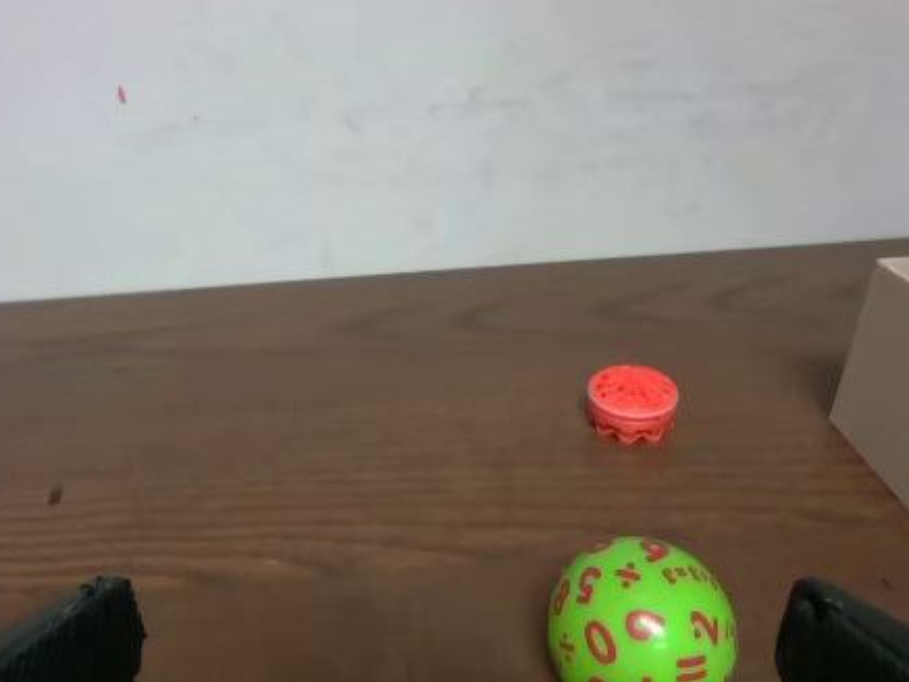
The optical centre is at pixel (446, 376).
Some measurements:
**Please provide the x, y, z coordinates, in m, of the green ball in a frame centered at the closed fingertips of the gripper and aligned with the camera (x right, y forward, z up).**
(0.063, 0.118, -0.048)

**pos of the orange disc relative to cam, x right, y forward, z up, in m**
(0.105, 0.392, -0.009)

